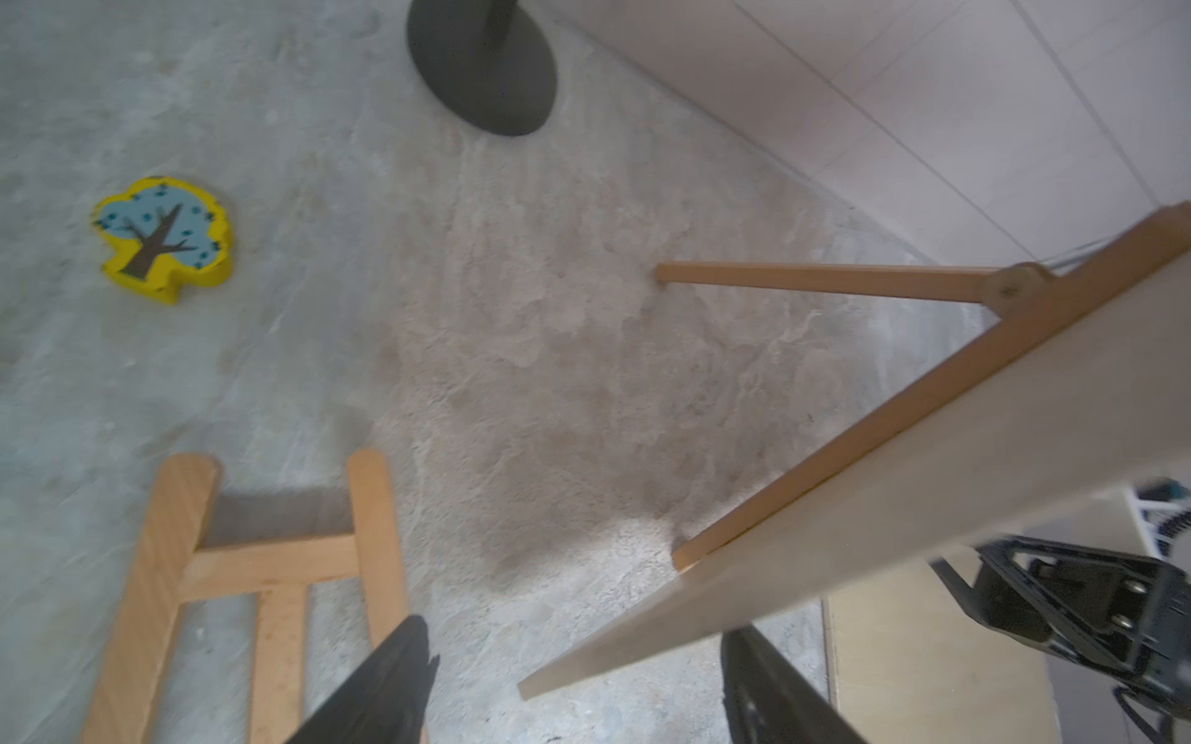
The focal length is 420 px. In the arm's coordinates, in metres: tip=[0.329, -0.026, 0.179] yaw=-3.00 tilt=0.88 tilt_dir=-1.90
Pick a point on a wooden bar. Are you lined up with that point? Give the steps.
Wooden bar: at (138, 652)
Spot straight below the gripper: (438, 564)
Offset right in the picture ≈ -0.112 m
Offset up in the picture ≈ -0.021 m
Picture right, in the arm's axes = (cos(yaw), sin(yaw)) = (cos(-3.00), sin(-3.00)) = (-0.990, -0.141)
Picture up, in the arm's axes = (-sin(yaw), cos(yaw)) = (0.141, -0.990)
Move = offset right × picture right + offset up × picture up = -0.112 × (-0.990, -0.141) + (-0.021) × (0.141, -0.990) = (0.108, 0.037) m
New position = tip + move = (0.329, -0.026) + (0.108, 0.037) = (0.437, 0.011) m
Length of the move = √(0.108² + 0.037²) = 0.114 m
Lined up (within 0.02 m)? 0.114 ≥ 0.02, so no
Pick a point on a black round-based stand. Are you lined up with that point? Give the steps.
Black round-based stand: at (477, 44)
Spot straight below the gripper: (438, 564)
Offset right in the picture ≈ -0.008 m (measured parallel to the ground, though from here the point appears right of the landing spot)
Offset up in the picture ≈ 0.335 m
Picture right, in the arm's axes = (cos(yaw), sin(yaw)) = (cos(-3.00), sin(-3.00)) = (-0.990, -0.141)
Picture up, in the arm's axes = (-sin(yaw), cos(yaw)) = (0.141, -0.990)
Move = offset right × picture right + offset up × picture up = -0.008 × (-0.990, -0.141) + 0.335 × (0.141, -0.990) = (0.055, -0.331) m
New position = tip + move = (0.329, -0.026) + (0.055, -0.331) = (0.384, -0.357) m
Length of the move = √(0.055² + (-0.331)²) = 0.336 m
Lined up (within 0.02 m)? 0.336 ≥ 0.02, so no
